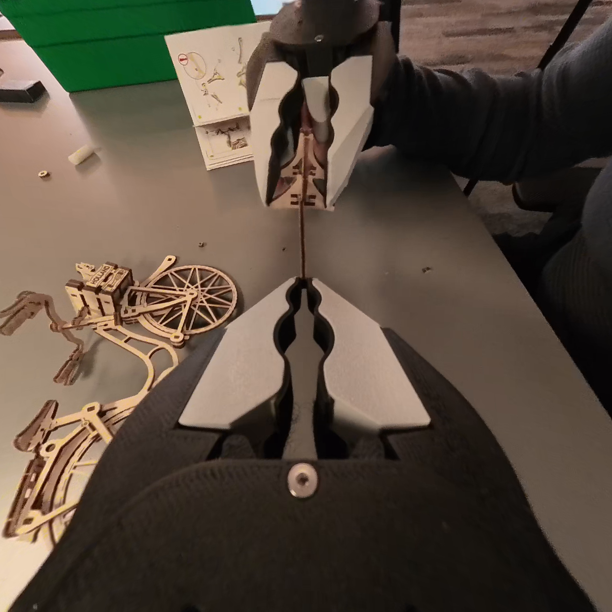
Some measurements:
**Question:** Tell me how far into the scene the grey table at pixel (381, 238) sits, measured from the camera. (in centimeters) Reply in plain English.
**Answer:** I'd say 23.1 centimeters.

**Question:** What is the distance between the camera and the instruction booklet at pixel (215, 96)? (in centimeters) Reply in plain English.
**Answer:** 30.8 centimeters.

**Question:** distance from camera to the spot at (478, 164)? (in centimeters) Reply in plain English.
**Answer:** Looks like 27.8 centimeters.

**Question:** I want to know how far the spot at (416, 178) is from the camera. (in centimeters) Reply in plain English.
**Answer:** 26.9 centimeters.

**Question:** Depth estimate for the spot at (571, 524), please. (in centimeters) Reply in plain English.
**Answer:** Approximately 13.5 centimeters.

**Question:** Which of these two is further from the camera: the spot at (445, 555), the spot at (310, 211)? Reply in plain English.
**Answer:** It's the spot at (310, 211).

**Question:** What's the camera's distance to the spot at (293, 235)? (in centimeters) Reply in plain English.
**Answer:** It's 23.4 centimeters away.

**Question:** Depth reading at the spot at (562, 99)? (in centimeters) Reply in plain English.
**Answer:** It's 23.7 centimeters away.

